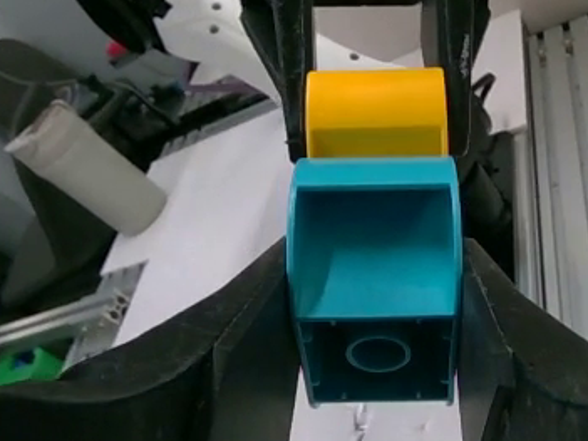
### How much extra distance from the camera does the joined teal brick near (374, 304) have compared with the surface at (500, 304)?
A. 1.4 centimeters B. 2.4 centimeters
B

### Who's closer to the camera, the surface at (322, 190) or the surface at (101, 148)?
A. the surface at (101, 148) B. the surface at (322, 190)
B

### distance camera the surface at (324, 218)
A. 13.2 centimeters B. 26.0 centimeters
A

### Depth to the surface at (421, 185), please.
A. 6.7 centimeters B. 12.5 centimeters
B

### Identify the one closer to the camera: the surface at (216, 138) or the surface at (297, 364).
A. the surface at (297, 364) B. the surface at (216, 138)
A

